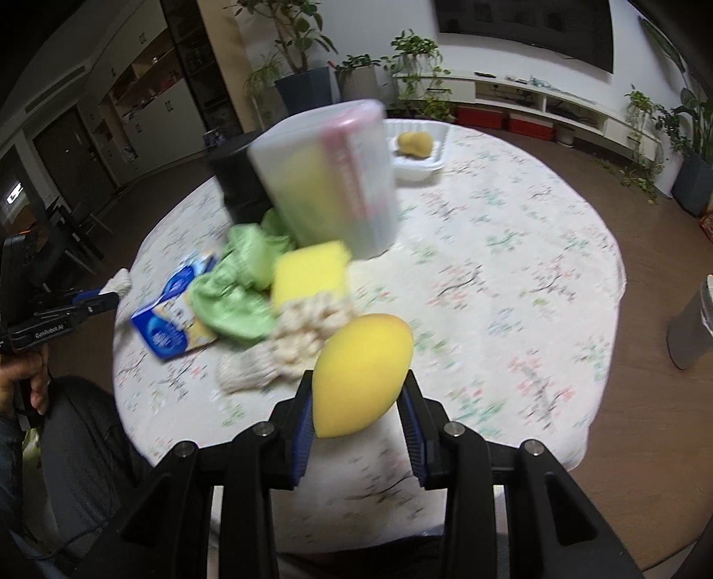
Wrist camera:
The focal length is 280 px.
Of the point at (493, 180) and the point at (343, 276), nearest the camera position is the point at (343, 276).
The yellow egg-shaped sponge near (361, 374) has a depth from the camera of ten centimetres.
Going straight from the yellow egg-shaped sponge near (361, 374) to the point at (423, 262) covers sixteen centimetres.
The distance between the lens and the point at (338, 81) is one hundred forty centimetres.
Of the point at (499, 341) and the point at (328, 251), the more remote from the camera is the point at (328, 251).
